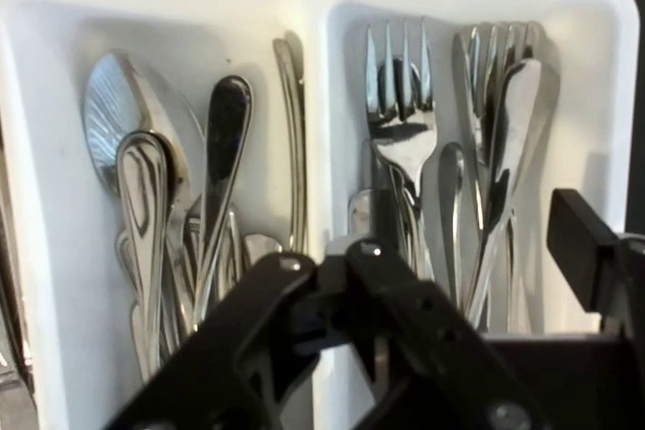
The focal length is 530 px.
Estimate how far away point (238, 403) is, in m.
0.081
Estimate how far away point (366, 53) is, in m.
0.186
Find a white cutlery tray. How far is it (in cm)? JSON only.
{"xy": [193, 16], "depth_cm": 17.3}
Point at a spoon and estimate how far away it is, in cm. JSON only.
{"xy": [132, 103], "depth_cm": 17.7}
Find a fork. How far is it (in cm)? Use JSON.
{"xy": [399, 99], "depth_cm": 19.2}
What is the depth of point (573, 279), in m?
0.148
